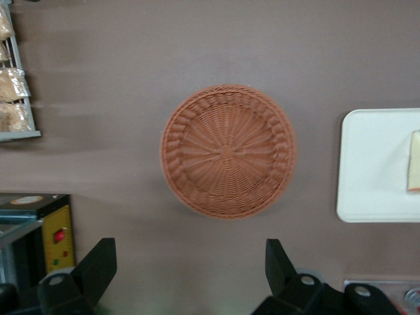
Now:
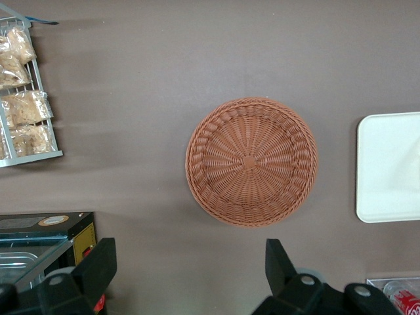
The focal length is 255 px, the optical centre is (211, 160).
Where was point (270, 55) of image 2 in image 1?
[253, 42]
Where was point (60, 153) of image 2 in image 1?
[38, 133]
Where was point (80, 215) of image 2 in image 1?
[54, 197]
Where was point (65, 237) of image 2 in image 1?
[34, 216]
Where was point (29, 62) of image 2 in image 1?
[8, 38]
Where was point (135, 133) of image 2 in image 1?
[113, 117]
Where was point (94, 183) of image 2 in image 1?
[71, 165]
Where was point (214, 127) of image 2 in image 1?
[192, 114]
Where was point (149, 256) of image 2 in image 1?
[124, 243]
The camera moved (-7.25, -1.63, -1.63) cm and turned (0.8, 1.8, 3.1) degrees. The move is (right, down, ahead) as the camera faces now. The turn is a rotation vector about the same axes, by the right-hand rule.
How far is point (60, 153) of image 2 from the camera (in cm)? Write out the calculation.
Match in image 1: (38, 133)
Lens distortion: small
With the camera's turn undone = (38, 133) rotated by (-0.8, -1.8, -3.1) degrees = (25, 146)
Disparity in x = 25 − 60 = -35 px
Pixels from centre = 25 − 211 = -186 px
Depth = (focal length × move right − pixels from centre × move ahead) / disparity = (255 × (-7.25) − (-186) × (-1.63)) / (-35) = (-1848.75 − 303.18) / (-35) = -2151.93 / (-35) = 61.5 cm
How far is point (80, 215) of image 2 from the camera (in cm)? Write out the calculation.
Match in image 1: (54, 197)
Lens distortion: small
With the camera's turn undone = (54, 197) rotated by (-0.8, -1.8, -3.1) degrees = (45, 210)
Disparity in x = 45 − 80 = -35 px
Pixels from centre = 45 − 211 = -166 px
Depth = (focal length × move right − pixels from centre × move ahead) / disparity = (255 × (-7.25) − (-166) × (-1.63)) / (-35) = (-1848.75 − 270.58) / (-35) = -2119.33 / (-35) = 60.6 cm
